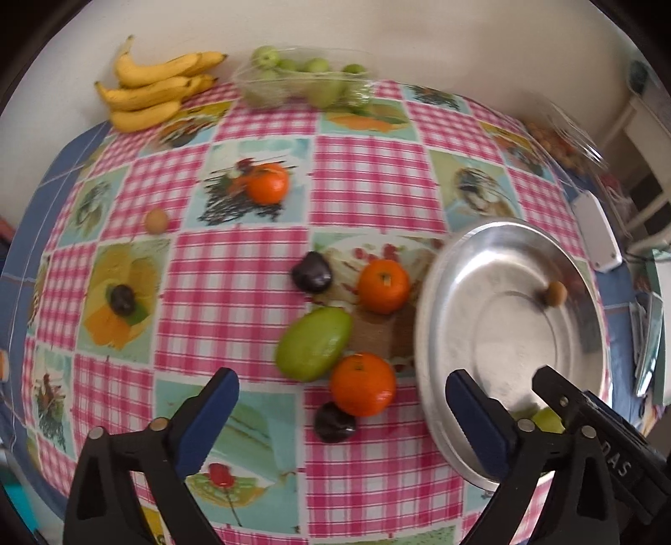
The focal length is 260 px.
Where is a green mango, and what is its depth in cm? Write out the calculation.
Pixel: (314, 344)
Edges: (285, 377), (344, 308)
Apparent span = sqrt((344 - 285)^2 + (377 - 308)^2) = 91 px
Real span: about 5.5 cm
Distance = focal length * real span / apparent span = 260 * 5.5 / 91 = 15.7 cm
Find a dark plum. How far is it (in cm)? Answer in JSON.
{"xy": [335, 423], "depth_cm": 14.5}
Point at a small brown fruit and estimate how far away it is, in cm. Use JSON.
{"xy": [156, 220], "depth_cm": 18.1}
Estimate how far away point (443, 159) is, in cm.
24.7
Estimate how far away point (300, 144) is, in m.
0.238
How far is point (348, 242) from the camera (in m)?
0.204
